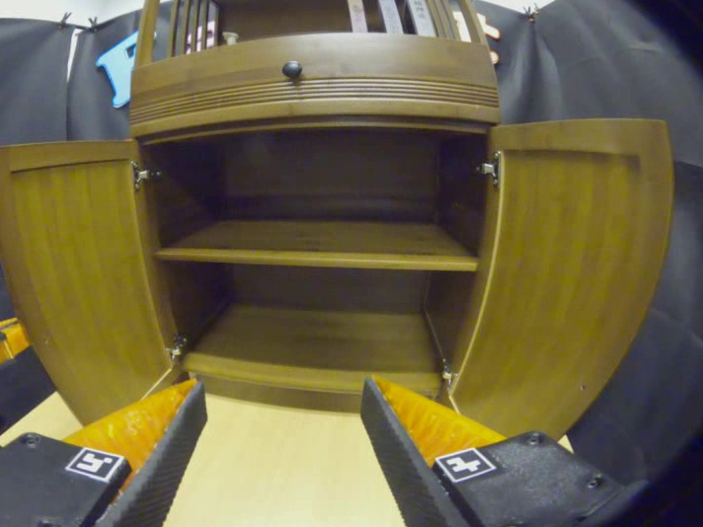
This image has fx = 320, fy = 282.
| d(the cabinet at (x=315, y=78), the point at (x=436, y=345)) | 649 mm |
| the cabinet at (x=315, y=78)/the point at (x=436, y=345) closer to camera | the cabinet at (x=315, y=78) |
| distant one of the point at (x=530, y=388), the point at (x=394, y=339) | the point at (x=394, y=339) |
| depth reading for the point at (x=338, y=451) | 494 mm |
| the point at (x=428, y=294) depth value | 851 mm |
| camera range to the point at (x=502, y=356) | 384 mm |
